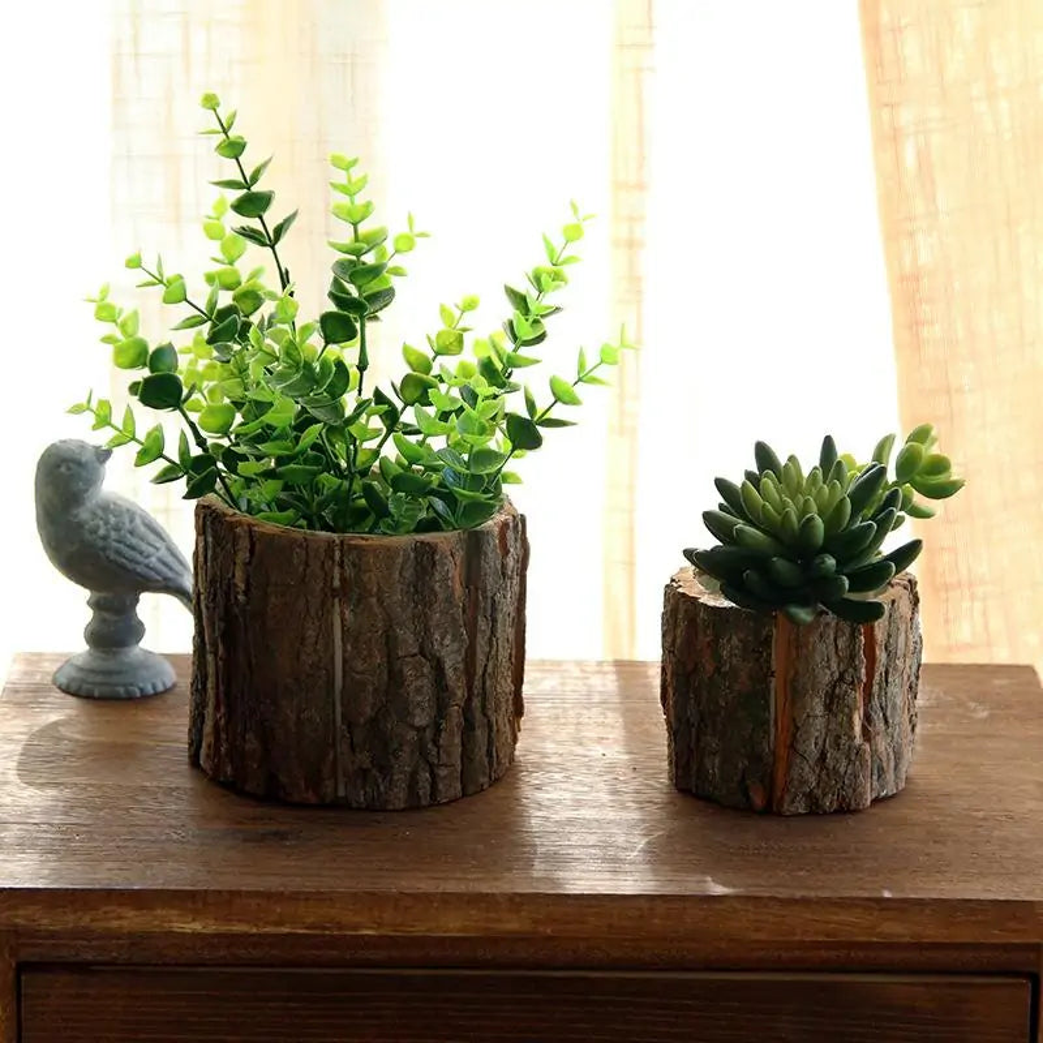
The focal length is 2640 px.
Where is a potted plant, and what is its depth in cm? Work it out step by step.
Position in the image: (344, 506)
Endpoints: (209, 94), (386, 803)
Size in pixels = √((386 − 209)² + (803 − 94)²) = 731 px
Physical size ≈ 26.8 cm
Depth = focal length × physical size ÷ size in pixels = 2640 × 26.8 ÷ 731 = 96.8 cm
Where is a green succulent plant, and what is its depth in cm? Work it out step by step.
Position in the image: (820, 528)
Endpoints: (705, 578), (951, 471)
Size in pixels = √((951 − 705)² + (578 − 471)²) = 268 px
Physical size ≈ 9.8 cm
Depth = focal length × physical size ÷ size in pixels = 2640 × 9.8 ÷ 268 = 96.5 cm
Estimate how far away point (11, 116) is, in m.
1.280
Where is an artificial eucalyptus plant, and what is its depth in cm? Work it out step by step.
Position in the image: (313, 376)
Endpoints: (102, 337), (571, 423)
Size in pixels = √((571 − 102)² + (423 − 337)²) = 477 px
Physical size ≈ 17.5 cm
Depth = focal length × physical size ÷ size in pixels = 2640 × 17.5 ÷ 477 = 96.9 cm
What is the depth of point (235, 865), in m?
0.922
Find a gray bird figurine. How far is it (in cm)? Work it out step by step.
Position in the image: (107, 570)
Endpoints: (73, 440), (138, 695)
Size in pixels = √((138 − 73)² + (695 − 440)²) = 263 px
Physical size ≈ 10.7 cm
Depth = focal length × physical size ÷ size in pixels = 2640 × 10.7 ÷ 263 = 107.4 cm
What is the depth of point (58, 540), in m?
1.053
